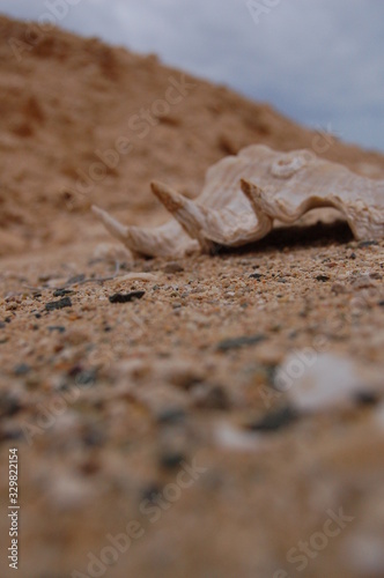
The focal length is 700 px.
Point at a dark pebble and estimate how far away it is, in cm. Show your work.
Position in the image: (274, 420)
Edge pixels: (249, 428), (295, 413)
Size in the image = sqrt((295 - 249)**2 + (428 - 413)**2) = 48 px
Actual size ~ 1.1 cm
Distance from the camera = focal length * actual size / size in the image = 700 * 1.1 / 48 = 16.0 cm
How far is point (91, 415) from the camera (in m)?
0.170
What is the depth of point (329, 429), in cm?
15.1
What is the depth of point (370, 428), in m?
0.148
